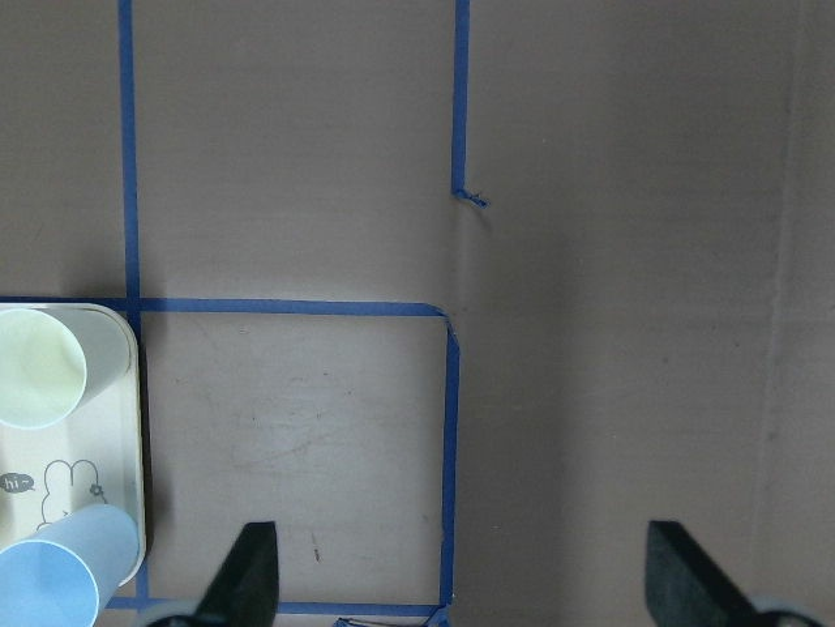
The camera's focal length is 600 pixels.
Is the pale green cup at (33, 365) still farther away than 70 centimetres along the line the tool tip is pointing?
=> Nope
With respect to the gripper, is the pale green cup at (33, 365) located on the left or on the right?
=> Left
